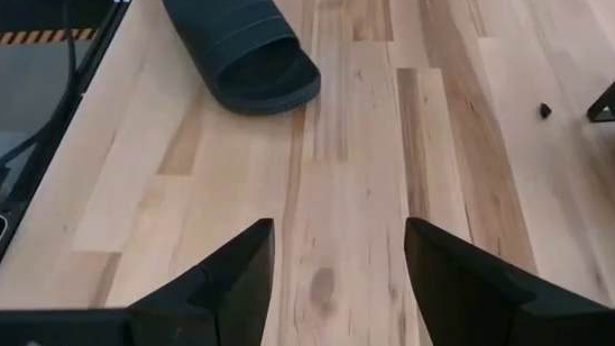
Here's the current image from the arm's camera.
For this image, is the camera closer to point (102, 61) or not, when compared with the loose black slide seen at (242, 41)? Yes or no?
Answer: No
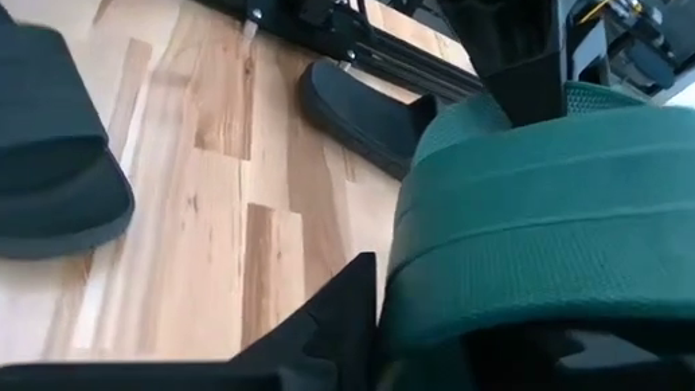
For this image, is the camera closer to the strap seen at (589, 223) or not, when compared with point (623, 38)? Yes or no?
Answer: Yes
